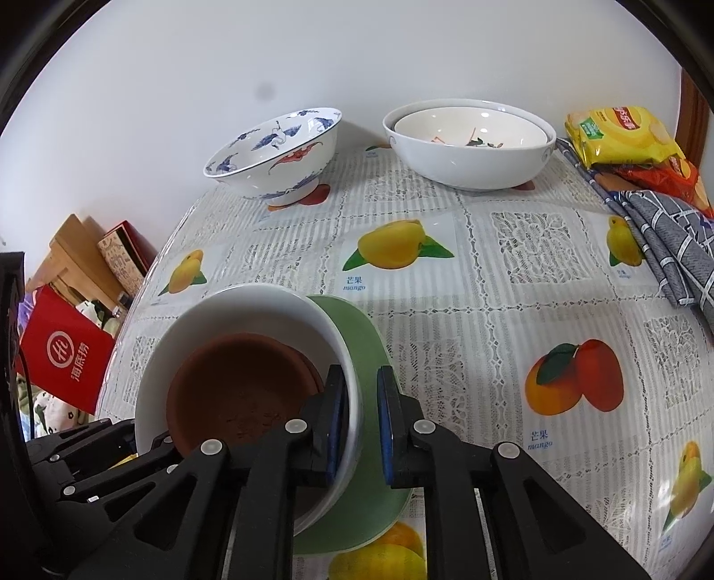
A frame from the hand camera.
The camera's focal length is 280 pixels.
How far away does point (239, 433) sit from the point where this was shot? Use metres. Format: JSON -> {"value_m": 0.113}
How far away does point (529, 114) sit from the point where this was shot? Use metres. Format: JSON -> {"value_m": 0.232}
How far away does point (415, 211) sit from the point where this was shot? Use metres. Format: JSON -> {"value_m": 0.251}
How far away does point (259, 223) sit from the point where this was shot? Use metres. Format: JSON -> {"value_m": 0.297}
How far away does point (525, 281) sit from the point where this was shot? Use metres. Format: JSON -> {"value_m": 0.183}
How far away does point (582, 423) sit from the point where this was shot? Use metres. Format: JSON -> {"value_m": 0.117}
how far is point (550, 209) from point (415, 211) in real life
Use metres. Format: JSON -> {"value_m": 0.139}
